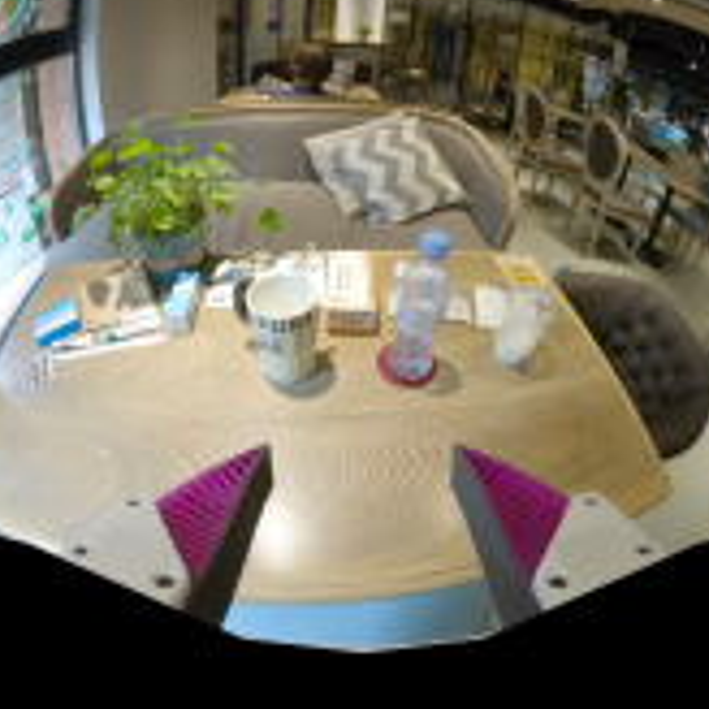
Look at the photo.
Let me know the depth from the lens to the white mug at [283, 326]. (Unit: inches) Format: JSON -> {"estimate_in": 17.1}
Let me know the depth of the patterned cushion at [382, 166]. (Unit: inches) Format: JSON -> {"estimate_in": 48.6}
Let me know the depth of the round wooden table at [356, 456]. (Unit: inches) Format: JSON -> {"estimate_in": 17.9}
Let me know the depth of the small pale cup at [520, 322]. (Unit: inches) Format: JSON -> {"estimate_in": 19.7}
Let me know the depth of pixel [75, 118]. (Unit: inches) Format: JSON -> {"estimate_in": 46.4}
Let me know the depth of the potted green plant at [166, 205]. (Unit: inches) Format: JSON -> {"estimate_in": 20.2}
